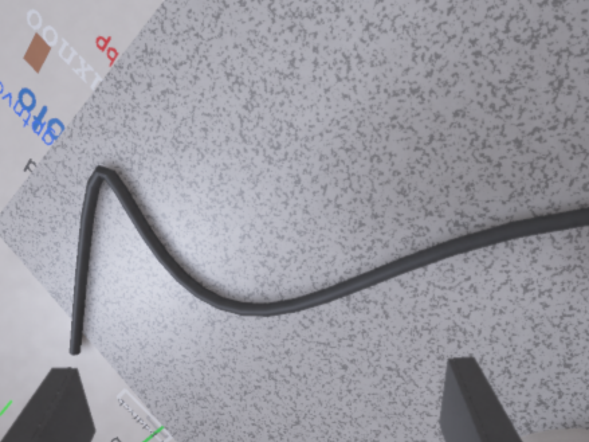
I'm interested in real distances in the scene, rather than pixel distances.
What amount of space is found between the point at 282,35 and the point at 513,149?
75 millimetres

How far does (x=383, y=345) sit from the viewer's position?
17.6cm

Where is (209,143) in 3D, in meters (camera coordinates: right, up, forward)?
(-0.029, 0.027, 0.173)

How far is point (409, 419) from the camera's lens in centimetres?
18.3

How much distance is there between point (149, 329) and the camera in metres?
0.211

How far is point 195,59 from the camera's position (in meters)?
0.165

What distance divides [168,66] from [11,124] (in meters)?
0.079

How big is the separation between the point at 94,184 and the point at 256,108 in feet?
0.238

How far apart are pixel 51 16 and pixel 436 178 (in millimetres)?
144

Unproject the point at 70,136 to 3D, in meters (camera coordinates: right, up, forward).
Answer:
(-0.085, 0.032, 0.192)

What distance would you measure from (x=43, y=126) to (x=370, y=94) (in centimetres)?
12.9

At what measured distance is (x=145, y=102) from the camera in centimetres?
17.6

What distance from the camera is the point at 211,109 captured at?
0.169 m

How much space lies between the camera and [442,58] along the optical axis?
140mm

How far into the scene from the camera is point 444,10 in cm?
13.6

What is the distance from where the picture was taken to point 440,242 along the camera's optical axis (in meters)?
0.158

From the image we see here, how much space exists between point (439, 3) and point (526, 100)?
35mm

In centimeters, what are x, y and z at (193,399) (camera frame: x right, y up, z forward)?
(-4.3, -7.7, 21.6)
